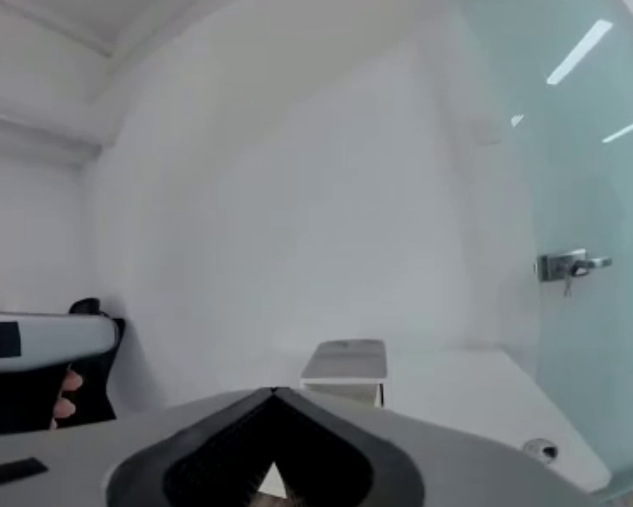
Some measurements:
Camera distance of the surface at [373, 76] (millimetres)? 842 millimetres.
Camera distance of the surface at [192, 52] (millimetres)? 1069 millimetres.
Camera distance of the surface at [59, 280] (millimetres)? 1119 millimetres.
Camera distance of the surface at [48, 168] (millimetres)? 1100 millimetres.
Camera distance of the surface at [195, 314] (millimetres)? 1058 millimetres.
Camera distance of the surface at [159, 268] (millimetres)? 1115 millimetres.
